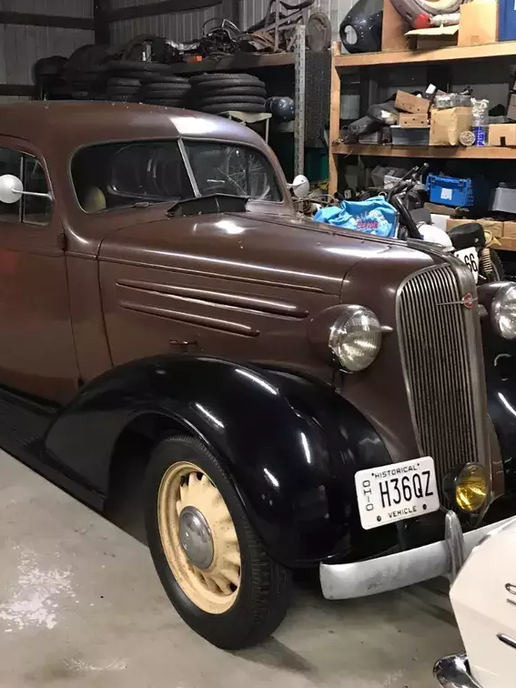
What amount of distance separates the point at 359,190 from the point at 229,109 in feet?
4.91

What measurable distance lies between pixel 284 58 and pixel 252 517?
22.4 ft

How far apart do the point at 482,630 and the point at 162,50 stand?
8.90 meters

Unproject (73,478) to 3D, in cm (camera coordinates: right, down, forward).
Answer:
(-70, 51, 305)

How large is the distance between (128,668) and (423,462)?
113cm

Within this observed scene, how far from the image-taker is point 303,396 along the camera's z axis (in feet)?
8.22

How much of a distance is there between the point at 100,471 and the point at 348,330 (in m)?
1.07

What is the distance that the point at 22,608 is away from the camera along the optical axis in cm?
290

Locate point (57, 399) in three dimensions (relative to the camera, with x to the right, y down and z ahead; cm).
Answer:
(-94, 26, 380)

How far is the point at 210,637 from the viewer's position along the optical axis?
2685 mm

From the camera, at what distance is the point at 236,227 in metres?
3.23

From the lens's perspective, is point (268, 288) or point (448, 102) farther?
point (448, 102)

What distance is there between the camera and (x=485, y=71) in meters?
7.27

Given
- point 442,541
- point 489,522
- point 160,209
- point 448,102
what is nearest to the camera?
point 442,541

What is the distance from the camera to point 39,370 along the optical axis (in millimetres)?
3817

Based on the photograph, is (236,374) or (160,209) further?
(160,209)

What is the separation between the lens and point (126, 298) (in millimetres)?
3273

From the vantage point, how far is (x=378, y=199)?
5.39 metres

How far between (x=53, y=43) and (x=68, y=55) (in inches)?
11.2

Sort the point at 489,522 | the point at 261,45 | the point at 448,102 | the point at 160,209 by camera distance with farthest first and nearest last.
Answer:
the point at 261,45 → the point at 448,102 → the point at 160,209 → the point at 489,522

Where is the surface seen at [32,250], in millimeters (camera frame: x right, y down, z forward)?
(-1012, -419, 3627)

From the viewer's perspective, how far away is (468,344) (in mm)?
2729

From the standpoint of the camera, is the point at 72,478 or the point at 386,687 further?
the point at 72,478
